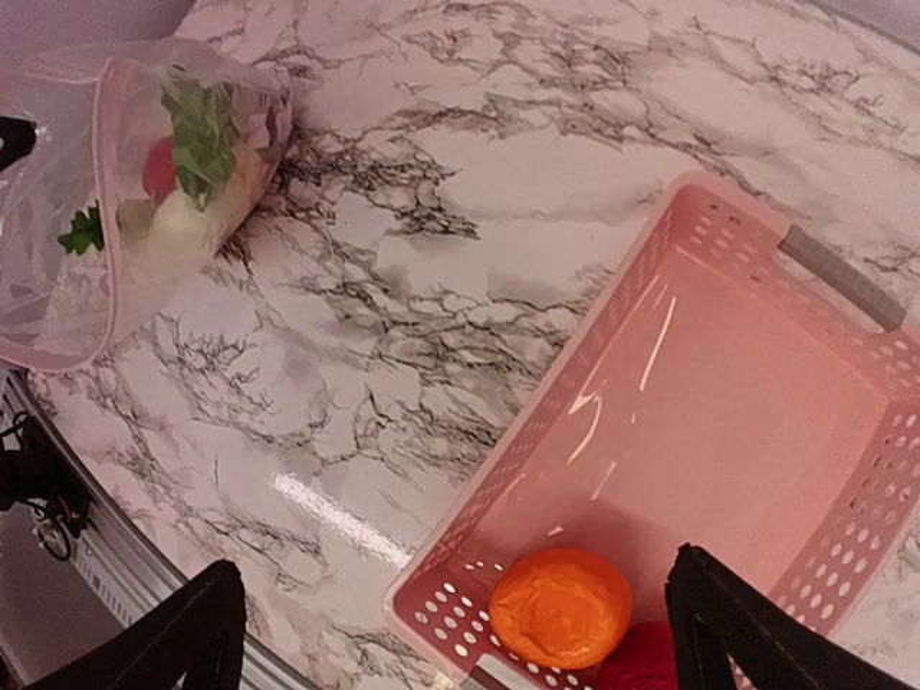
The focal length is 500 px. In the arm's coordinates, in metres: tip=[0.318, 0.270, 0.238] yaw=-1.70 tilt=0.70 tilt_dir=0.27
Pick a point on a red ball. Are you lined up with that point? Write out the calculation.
Red ball: at (643, 664)
Going straight down, the gripper lands at: (559, 483)
Offset right in the picture ≈ 0.053 m
Offset up in the picture ≈ -0.099 m
Picture right, in the arm's axes = (cos(yaw), sin(yaw)) = (cos(-1.70), sin(-1.70)) = (-0.129, -0.992)
Picture up, in the arm's axes = (-sin(yaw), cos(yaw)) = (0.992, -0.129)
Move = offset right × picture right + offset up × picture up = 0.053 × (-0.129, -0.992) + (-0.099) × (0.992, -0.129) = (-0.105, -0.040) m
New position = tip + move = (0.318, 0.270) + (-0.105, -0.040) = (0.213, 0.230) m
Distance to move = √((-0.105)² + (-0.040)²) = 0.112 m
Lined up (within 0.02 m)? 0.112 ≥ 0.02, so no
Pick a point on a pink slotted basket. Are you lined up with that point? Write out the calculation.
Pink slotted basket: at (720, 410)
Going straight down, the gripper lands at: (559, 483)
Offset right in the picture ≈ 0.105 m
Offset up in the picture ≈ 0.040 m
Picture right, in the arm's axes = (cos(yaw), sin(yaw)) = (cos(-1.70), sin(-1.70)) = (-0.129, -0.992)
Picture up, in the arm's axes = (-sin(yaw), cos(yaw)) = (0.992, -0.129)
Move = offset right × picture right + offset up × picture up = 0.105 × (-0.129, -0.992) + 0.040 × (0.992, -0.129) = (0.026, -0.109) m
New position = tip + move = (0.318, 0.270) + (0.026, -0.109) = (0.344, 0.161) m
Distance to move = √(0.026² + (-0.109)²) = 0.112 m
Lined up (within 0.02 m)? 0.112 ≥ 0.02, so no
